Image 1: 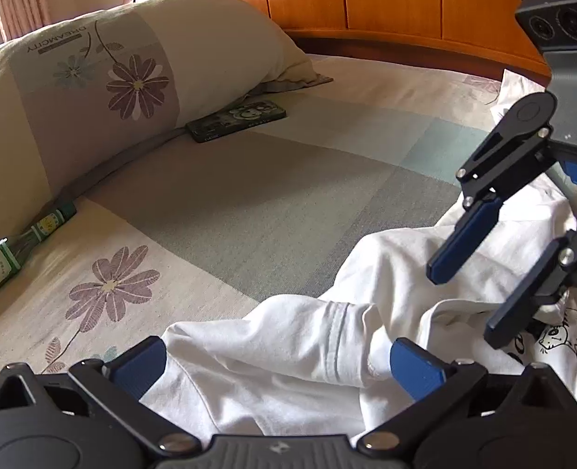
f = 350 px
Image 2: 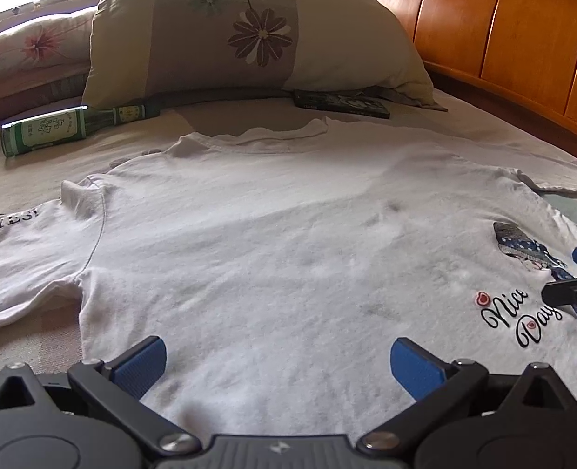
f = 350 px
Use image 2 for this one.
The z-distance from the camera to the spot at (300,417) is 5.3 inches.
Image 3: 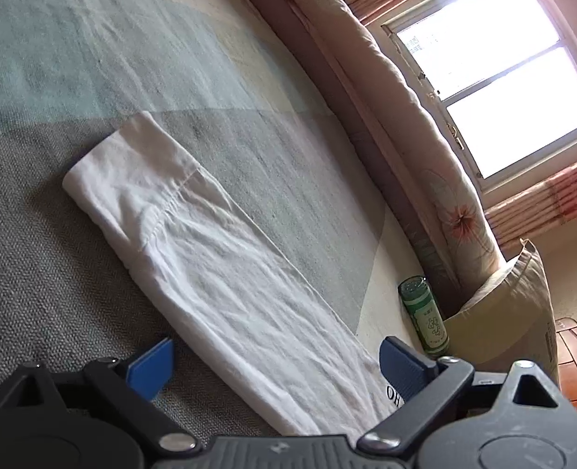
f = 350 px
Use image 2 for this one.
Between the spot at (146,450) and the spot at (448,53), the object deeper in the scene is the spot at (448,53).
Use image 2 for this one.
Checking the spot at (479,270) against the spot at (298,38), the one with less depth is the spot at (479,270).
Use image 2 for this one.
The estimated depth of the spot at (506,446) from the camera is 1.9 inches.
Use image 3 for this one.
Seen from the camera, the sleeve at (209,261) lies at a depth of 7.6 inches.
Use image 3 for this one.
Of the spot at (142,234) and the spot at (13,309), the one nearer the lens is the spot at (13,309).
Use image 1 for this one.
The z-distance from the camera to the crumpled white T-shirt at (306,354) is 7.4 inches.
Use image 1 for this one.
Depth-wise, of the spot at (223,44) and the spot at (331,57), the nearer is the spot at (223,44).
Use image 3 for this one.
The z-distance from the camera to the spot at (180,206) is 7.7 inches.
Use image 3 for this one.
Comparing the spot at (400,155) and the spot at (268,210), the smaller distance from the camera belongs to the spot at (268,210).
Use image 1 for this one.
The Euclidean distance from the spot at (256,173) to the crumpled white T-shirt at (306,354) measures 11.2 inches.
